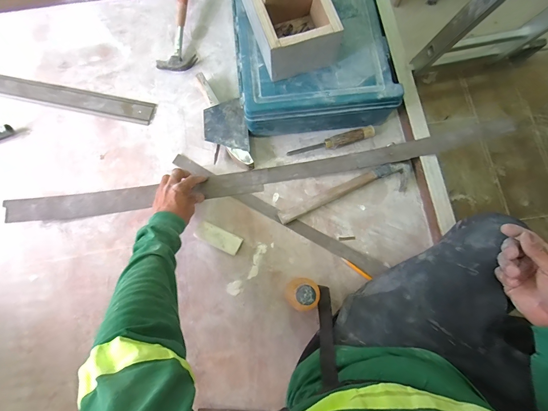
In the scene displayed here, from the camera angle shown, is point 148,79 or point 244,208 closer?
point 244,208

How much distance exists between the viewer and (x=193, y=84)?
0.74 meters

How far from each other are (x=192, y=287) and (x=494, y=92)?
1.28m

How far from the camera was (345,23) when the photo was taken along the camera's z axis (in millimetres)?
619

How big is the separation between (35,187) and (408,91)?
0.89 m

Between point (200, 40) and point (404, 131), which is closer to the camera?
point (404, 131)

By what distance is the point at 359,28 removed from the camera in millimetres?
619

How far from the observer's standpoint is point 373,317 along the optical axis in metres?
0.47

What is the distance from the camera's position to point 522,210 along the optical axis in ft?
3.46

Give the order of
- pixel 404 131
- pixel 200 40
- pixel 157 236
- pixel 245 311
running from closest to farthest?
pixel 157 236
pixel 245 311
pixel 404 131
pixel 200 40

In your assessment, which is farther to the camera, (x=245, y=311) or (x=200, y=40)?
(x=200, y=40)

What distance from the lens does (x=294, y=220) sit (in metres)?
0.65

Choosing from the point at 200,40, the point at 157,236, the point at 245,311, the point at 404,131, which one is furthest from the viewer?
the point at 200,40

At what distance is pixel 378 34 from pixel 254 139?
0.35 m

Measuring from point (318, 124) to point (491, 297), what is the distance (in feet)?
1.50

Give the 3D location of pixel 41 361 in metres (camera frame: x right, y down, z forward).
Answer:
(-0.469, 0.313, 0.583)

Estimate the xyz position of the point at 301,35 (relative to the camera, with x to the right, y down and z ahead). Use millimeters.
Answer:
(49, -303, 516)

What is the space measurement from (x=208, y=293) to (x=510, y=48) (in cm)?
132.9

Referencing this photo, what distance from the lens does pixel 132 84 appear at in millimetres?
747

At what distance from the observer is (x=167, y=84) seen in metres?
0.74

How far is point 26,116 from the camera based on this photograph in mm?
726

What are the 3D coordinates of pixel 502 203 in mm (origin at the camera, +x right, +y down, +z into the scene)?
(818, -7, 1035)

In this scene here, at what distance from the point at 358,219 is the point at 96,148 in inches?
25.41
